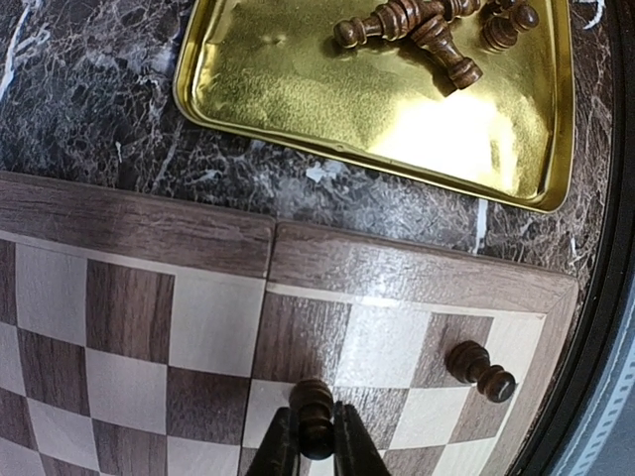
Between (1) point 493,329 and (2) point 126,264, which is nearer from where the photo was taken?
(2) point 126,264

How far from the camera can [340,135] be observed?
125mm

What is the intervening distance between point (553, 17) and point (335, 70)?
139 millimetres

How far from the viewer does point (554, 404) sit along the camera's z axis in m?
0.165

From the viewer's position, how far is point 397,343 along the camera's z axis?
0.111 metres

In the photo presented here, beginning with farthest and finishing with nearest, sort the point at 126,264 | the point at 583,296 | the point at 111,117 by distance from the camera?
the point at 583,296 > the point at 111,117 > the point at 126,264

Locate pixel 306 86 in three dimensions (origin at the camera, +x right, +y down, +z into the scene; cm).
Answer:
(-0.1, -5.8, 12.0)

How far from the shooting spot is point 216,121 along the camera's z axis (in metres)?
0.116

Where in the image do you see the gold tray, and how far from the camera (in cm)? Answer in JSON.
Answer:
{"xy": [298, 89], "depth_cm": 12.0}

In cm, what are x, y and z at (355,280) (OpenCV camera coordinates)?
(1.5, 1.3, 10.6)

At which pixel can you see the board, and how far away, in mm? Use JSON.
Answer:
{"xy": [149, 233], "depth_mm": 93}

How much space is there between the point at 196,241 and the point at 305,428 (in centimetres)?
6.0

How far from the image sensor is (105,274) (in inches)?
3.61

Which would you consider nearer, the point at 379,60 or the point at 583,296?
the point at 379,60

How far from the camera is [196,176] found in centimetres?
12.1

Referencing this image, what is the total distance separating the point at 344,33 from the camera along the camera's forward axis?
0.111 m

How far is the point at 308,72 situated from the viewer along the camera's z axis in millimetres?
120

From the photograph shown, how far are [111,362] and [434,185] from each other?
13.9 centimetres

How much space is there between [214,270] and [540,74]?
0.176 metres
